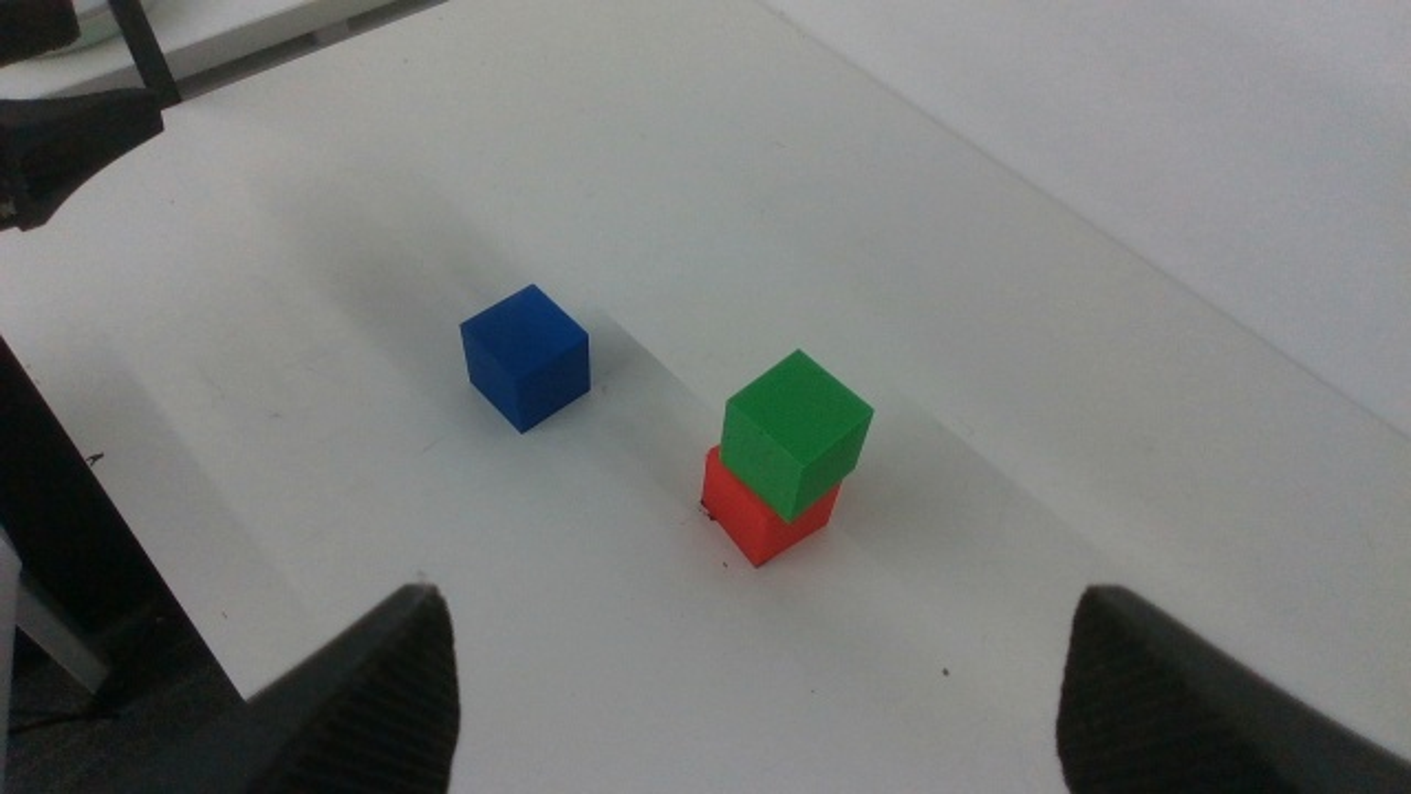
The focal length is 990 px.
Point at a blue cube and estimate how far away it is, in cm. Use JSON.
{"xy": [525, 342], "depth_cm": 53.7}
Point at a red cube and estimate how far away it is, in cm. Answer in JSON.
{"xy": [761, 532], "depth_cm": 50.3}
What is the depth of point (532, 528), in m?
0.53
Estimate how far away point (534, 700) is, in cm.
47.2
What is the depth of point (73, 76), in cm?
70.8
